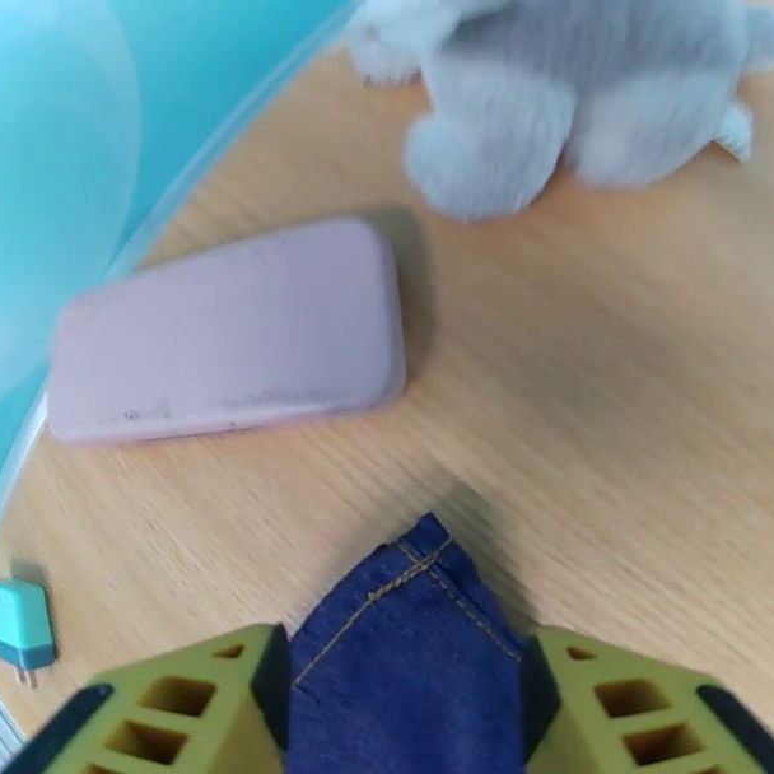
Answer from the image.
Report the distance the trousers at 408,625 lies ahead of the fingertips along the gripper's heading. Report lengths in cm.
about 6 centimeters

